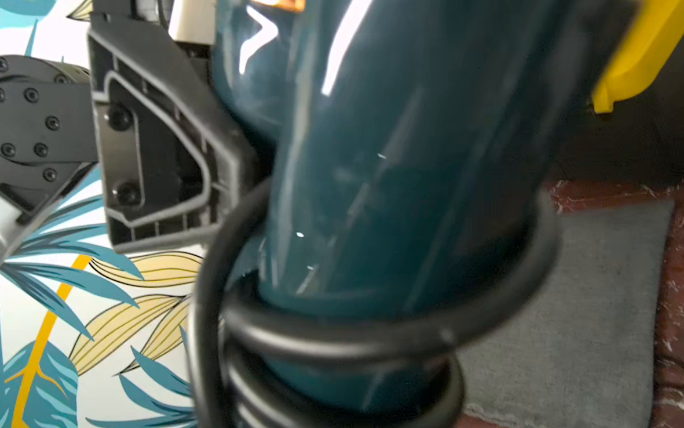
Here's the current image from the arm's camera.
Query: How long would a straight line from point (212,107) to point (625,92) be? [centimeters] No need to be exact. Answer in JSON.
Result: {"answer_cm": 39}
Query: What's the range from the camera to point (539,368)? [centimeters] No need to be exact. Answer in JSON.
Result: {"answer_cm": 39}
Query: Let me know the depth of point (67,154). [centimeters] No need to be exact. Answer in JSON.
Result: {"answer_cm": 19}
